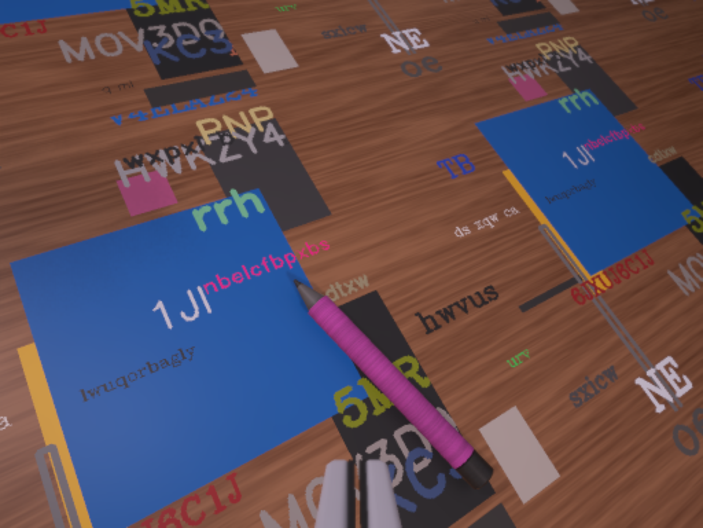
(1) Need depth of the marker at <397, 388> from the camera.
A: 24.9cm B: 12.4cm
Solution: A
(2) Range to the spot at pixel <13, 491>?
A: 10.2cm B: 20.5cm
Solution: B
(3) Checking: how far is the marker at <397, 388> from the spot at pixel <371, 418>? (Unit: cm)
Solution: 2.2cm
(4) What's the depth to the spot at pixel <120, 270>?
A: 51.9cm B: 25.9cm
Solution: B
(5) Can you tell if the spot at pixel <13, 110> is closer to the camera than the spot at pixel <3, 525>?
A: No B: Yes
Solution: A
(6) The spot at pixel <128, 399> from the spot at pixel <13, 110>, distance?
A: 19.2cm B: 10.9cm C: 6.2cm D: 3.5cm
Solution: A
